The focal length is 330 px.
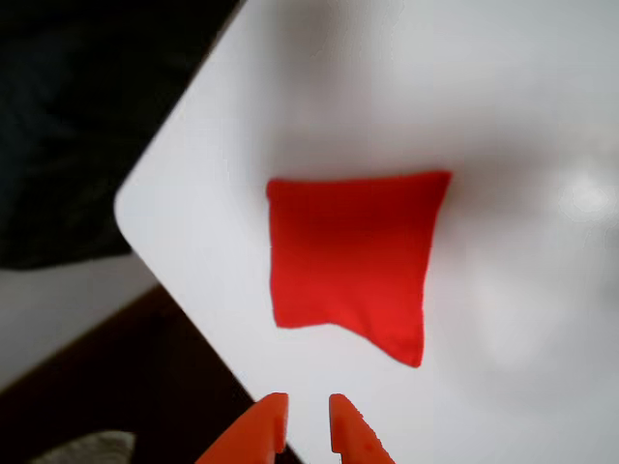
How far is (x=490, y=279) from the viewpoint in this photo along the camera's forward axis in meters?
0.201

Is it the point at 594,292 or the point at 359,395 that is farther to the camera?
the point at 359,395

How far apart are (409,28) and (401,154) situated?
0.062 m

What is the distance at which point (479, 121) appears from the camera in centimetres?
17.4

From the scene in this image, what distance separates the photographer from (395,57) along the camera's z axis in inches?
6.97

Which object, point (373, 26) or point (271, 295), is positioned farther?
point (271, 295)

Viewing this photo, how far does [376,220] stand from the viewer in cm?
21.0

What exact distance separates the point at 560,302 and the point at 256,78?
0.221 metres

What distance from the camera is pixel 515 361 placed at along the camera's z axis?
21.3cm

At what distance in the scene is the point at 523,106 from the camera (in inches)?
6.52

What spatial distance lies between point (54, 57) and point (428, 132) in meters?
0.354

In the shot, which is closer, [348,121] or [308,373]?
[348,121]

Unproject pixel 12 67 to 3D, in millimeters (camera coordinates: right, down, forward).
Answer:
(-295, -170, 327)

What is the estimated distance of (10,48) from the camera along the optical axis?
303 mm

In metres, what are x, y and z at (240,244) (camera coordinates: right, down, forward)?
(-0.052, 0.006, 0.257)

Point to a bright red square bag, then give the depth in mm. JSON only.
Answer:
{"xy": [352, 260], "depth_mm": 222}

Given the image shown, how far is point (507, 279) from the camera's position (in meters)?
0.198

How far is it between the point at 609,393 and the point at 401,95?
21.8 cm
